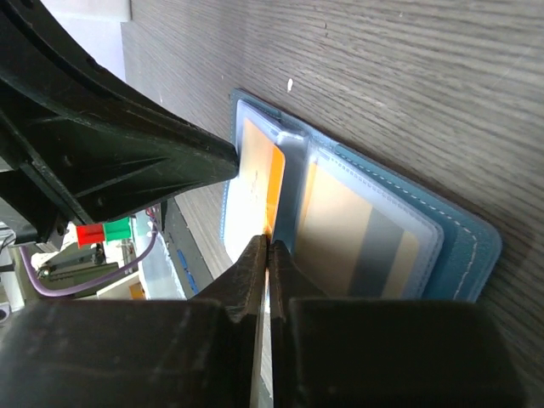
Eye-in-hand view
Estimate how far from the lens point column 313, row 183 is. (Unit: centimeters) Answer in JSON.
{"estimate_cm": 12.4}
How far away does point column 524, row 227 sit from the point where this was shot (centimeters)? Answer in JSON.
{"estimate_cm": 7.0}
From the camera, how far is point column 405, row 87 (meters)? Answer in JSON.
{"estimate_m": 0.091}
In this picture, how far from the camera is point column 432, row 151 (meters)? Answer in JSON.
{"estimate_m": 0.087}
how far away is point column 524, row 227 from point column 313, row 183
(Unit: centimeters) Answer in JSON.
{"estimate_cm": 6.8}
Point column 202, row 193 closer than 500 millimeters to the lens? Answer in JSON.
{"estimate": true}
